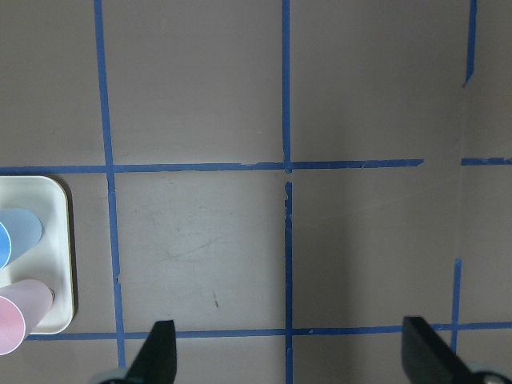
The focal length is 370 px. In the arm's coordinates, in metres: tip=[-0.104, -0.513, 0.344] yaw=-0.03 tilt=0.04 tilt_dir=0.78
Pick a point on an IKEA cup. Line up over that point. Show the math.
IKEA cup: at (20, 226)
Where the gripper would land: (263, 213)
Gap right in the picture ~ -0.301 m
Gap up in the picture ~ -0.001 m
Picture right, in the arm's axes = (cos(yaw), sin(yaw)) = (cos(-0.03), sin(-0.03)) = (1.000, -0.030)
Picture up, in the arm's axes = (-sin(yaw), cos(yaw)) = (0.030, 1.000)
Move = gap right * picture right + gap up * picture up = -0.301 * (1.000, -0.030) + (-0.001) * (0.030, 1.000) = (-0.301, 0.008) m
Target = tip + move = (-0.104, -0.513) + (-0.301, 0.008) = (-0.405, -0.505) m
Length of the move = sqrt((-0.301)**2 + 0.008**2) = 0.301 m
Lined up already (within 0.02 m)? 0.301 >= 0.02, so no
